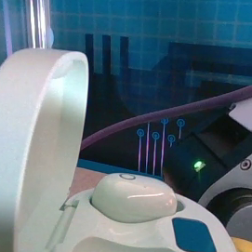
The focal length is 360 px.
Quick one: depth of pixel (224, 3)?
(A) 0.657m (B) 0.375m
(A) 0.657m
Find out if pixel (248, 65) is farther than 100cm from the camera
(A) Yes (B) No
(B) No
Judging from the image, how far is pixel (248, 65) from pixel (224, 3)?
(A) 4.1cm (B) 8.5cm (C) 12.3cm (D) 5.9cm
(C) 12.3cm
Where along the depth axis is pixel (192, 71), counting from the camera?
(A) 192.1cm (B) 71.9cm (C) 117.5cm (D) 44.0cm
(B) 71.9cm
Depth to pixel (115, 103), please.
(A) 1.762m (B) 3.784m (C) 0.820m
(C) 0.820m
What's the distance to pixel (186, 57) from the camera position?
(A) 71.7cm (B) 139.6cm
(A) 71.7cm
